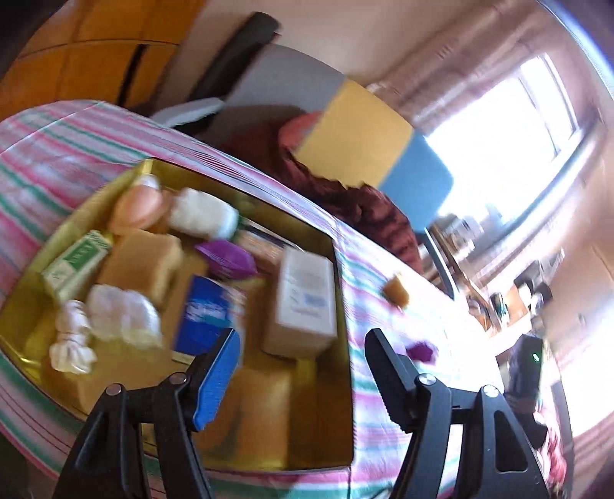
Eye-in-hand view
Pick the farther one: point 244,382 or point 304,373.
point 304,373
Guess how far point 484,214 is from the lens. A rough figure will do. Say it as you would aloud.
one hundred thirty-three centimetres
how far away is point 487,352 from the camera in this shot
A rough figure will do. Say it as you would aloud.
sixty-four centimetres
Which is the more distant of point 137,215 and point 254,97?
point 254,97
